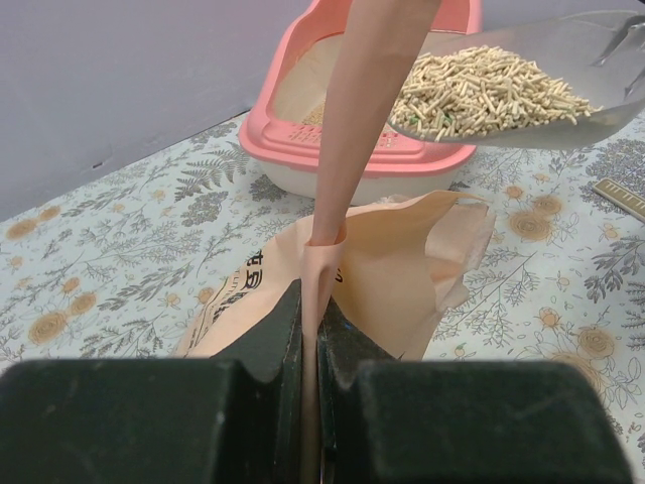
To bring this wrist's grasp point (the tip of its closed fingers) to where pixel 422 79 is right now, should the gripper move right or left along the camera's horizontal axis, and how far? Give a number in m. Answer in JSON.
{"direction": "right", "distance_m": 0.043}

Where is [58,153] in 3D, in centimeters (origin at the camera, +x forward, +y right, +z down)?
(58.3, -38.1, -13.7)

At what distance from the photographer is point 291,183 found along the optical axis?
0.48 metres

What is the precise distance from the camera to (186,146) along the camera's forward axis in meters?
0.63

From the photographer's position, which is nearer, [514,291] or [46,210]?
[514,291]

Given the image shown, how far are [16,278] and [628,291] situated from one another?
665 millimetres

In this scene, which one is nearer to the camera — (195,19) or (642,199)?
(642,199)

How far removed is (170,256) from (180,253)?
0.01 metres

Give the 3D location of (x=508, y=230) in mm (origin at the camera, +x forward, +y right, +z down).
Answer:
(429, 212, -17)

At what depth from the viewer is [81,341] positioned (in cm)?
40.4

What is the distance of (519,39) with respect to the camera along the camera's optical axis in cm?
17.8

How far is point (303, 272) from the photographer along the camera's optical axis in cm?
10.4

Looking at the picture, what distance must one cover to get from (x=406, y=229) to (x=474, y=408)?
11.3cm

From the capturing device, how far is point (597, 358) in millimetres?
326

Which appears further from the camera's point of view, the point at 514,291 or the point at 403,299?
the point at 514,291

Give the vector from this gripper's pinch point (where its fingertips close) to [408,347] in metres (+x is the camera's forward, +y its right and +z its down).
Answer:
(0.007, 0.039, 0.022)

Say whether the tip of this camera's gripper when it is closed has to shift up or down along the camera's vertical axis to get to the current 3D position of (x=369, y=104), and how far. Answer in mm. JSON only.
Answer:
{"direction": "up", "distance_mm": 47}

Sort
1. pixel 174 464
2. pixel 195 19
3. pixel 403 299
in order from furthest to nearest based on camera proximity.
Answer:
pixel 195 19 > pixel 403 299 > pixel 174 464

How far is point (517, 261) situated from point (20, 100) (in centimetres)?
64.7

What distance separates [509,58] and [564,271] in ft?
0.99

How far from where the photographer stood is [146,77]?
59.5 cm

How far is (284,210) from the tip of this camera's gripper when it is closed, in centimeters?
35.5

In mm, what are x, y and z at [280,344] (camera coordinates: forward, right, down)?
(88, -8, 22)

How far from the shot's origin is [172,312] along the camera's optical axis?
0.41 m

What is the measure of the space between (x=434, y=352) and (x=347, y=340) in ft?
0.93

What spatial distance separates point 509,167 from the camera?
0.50 m

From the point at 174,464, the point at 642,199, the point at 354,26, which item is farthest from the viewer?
the point at 642,199
